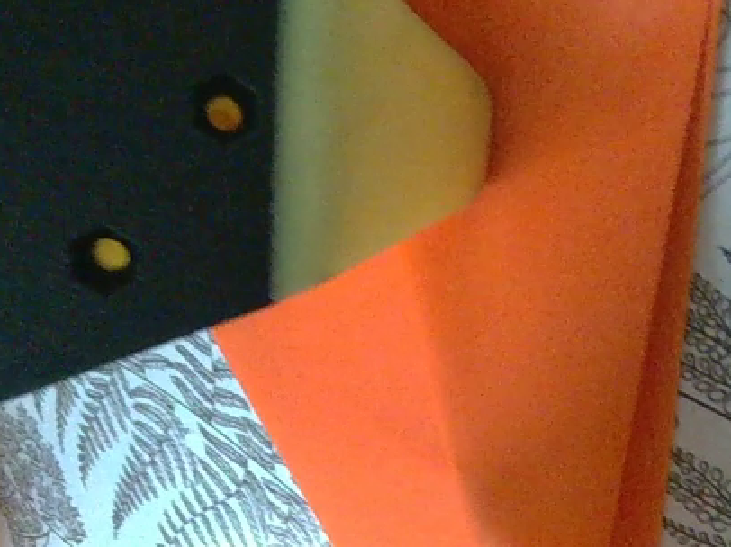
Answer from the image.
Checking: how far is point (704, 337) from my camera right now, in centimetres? 8 centimetres
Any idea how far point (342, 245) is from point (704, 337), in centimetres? 4 centimetres
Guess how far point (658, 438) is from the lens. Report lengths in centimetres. 9 centimetres
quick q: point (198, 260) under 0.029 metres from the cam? Nope
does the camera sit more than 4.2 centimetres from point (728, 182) Yep
